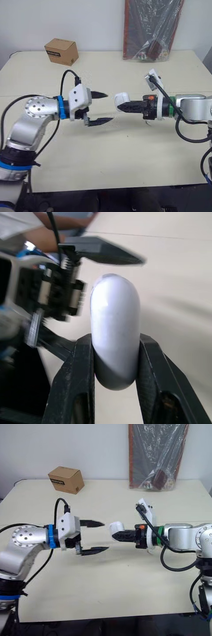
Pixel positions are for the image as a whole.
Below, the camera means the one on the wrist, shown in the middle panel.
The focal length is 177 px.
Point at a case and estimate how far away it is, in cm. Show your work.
Pixel: (115, 325)
Edges: (115, 274), (115, 390)
Apparent size = 390 - 274 = 116 px
Actual size ≈ 5.1 cm
Depth = focal length * actual size / apparent size = 177 * 5.1 / 116 = 7.8 cm
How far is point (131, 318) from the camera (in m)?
0.073
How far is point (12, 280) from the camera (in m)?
0.142
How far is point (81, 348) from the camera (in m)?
0.076
